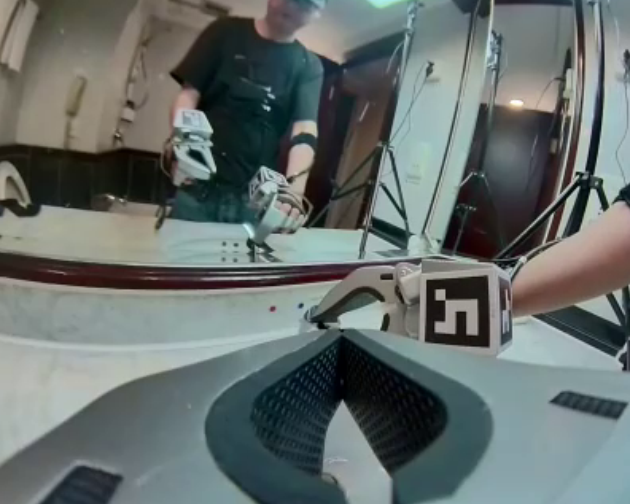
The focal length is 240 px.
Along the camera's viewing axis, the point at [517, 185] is 26 inches out.
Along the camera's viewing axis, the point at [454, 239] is 34 inches out.
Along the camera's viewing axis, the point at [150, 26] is 46 inches out.
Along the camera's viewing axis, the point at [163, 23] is 48 inches out.
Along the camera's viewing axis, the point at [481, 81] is 26 inches out.
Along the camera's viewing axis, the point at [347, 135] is 71 inches out.
